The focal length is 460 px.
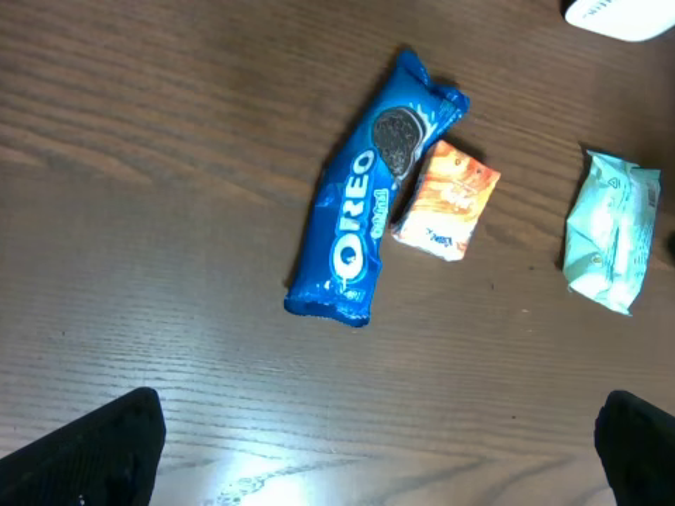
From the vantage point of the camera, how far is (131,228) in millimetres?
303

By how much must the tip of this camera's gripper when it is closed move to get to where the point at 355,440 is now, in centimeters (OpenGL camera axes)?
(0.6, -10.8, -25.0)

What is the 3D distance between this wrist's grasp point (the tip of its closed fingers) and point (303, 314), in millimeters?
222

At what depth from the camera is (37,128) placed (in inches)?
11.35

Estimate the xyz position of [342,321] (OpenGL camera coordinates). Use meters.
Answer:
(0.004, -0.048, -0.322)

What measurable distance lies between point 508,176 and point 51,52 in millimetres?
318

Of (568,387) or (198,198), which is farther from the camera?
(568,387)

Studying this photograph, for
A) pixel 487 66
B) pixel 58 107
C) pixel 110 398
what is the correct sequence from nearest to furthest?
pixel 58 107, pixel 110 398, pixel 487 66

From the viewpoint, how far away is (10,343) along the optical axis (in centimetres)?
29.6

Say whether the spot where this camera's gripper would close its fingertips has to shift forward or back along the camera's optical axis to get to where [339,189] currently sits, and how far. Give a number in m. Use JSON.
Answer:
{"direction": "forward", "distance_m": 0.206}

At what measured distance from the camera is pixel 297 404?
1.096 ft

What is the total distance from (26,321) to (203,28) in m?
0.214

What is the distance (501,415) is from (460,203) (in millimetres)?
187

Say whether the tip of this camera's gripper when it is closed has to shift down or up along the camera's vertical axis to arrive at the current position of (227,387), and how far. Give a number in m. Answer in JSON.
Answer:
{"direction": "down", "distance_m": 0.059}

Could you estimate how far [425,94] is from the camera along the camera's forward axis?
30.4 cm

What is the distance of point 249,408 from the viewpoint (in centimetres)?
32.7

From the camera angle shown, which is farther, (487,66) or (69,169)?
(487,66)

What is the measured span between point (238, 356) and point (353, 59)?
0.729ft

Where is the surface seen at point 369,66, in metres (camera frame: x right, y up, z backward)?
(0.023, 0.132, -0.323)

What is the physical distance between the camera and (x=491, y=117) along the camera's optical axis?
1.129ft

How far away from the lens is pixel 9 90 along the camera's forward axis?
11.18 inches

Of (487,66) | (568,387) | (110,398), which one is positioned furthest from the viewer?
(568,387)

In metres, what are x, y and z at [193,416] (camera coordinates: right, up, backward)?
(-0.098, -0.112, -0.320)

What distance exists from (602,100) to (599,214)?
10.1 cm

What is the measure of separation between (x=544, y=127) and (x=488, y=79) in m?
0.061

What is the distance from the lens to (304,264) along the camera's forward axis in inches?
12.25

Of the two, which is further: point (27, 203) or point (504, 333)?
point (504, 333)
